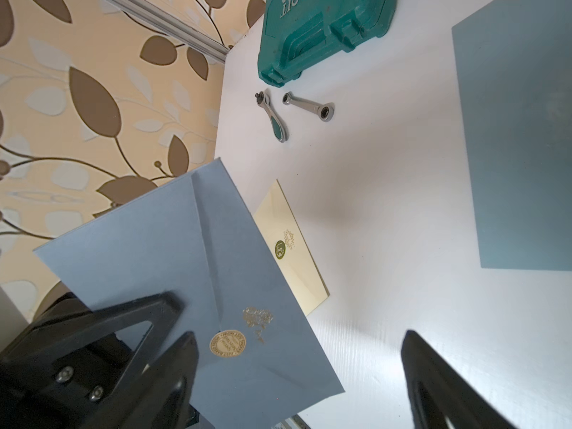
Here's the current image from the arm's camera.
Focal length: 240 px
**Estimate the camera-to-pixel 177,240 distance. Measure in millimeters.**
around 143 millimeters

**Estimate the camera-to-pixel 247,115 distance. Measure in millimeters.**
around 560 millimeters

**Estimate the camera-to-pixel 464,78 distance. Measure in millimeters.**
around 214 millimeters

